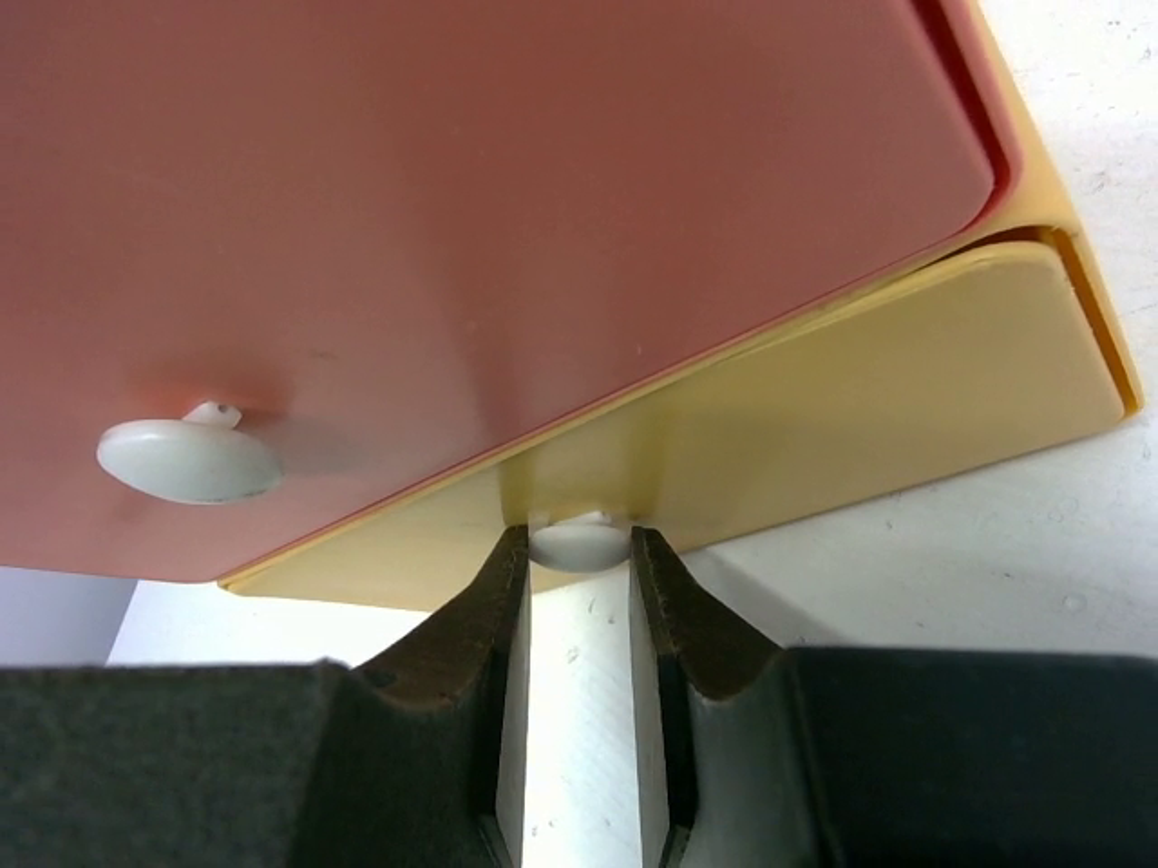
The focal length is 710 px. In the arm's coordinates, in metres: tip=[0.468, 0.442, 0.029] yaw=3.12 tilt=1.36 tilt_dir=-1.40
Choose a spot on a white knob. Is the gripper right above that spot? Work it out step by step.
White knob: pixel (583, 539)
Spot straight below the gripper: (578, 550)
Offset right in the picture: about 0.007 m
Offset up in the picture: about 0.000 m
Picture right, in the arm's axes = (cos(yaw), sin(yaw)) = (cos(3.12), sin(3.12)) = (-1.000, 0.022)
Picture up, in the arm's axes = (-sin(yaw), cos(yaw)) = (-0.022, -1.000)
Move = offset right * picture right + offset up * picture up = 0.007 * (-1.000, 0.022) + 0.000 * (-0.022, -1.000) = (-0.007, 0.000) m
Target = tip + move = (0.468, 0.442) + (-0.007, 0.000) = (0.461, 0.442) m
Length of the move = sqrt((-0.007)^2 + 0.000^2) = 0.007 m
Lined up (within 0.02 m)? 0.007 < 0.02, so yes
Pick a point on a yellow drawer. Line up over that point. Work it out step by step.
Yellow drawer: pixel (907, 391)
Spot straight below the gripper: (578, 550)
Offset right in the picture: about 0.073 m
Offset up in the picture: about 0.007 m
Picture right, in the arm's axes = (cos(yaw), sin(yaw)) = (cos(3.12), sin(3.12)) = (-1.000, 0.022)
Picture up, in the arm's axes = (-sin(yaw), cos(yaw)) = (-0.022, -1.000)
Move = offset right * picture right + offset up * picture up = 0.073 * (-1.000, 0.022) + 0.007 * (-0.022, -1.000) = (-0.073, -0.005) m
Target = tip + move = (0.468, 0.442) + (-0.073, -0.005) = (0.395, 0.437) m
Length of the move = sqrt((-0.073)^2 + (-0.005)^2) = 0.073 m
Lined up already (within 0.02 m)? 0.073 >= 0.02, so no
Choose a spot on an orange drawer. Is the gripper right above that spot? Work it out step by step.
Orange drawer: pixel (507, 217)
Spot straight below the gripper: (578, 550)
Offset right in the picture: about 0.059 m (as if seen from straight overhead; perspective puts the point's pixel left of the landing spot)
Offset up in the picture: about 0.005 m
Picture right, in the arm's axes = (cos(yaw), sin(yaw)) = (cos(3.12), sin(3.12)) = (-1.000, 0.022)
Picture up, in the arm's axes = (-sin(yaw), cos(yaw)) = (-0.022, -1.000)
Move = offset right * picture right + offset up * picture up = 0.059 * (-1.000, 0.022) + 0.005 * (-0.022, -1.000) = (-0.059, -0.004) m
Target = tip + move = (0.468, 0.442) + (-0.059, -0.004) = (0.409, 0.438) m
Length of the move = sqrt((-0.059)^2 + (-0.004)^2) = 0.059 m
Lined up (within 0.02 m)? 0.059 >= 0.02, so no
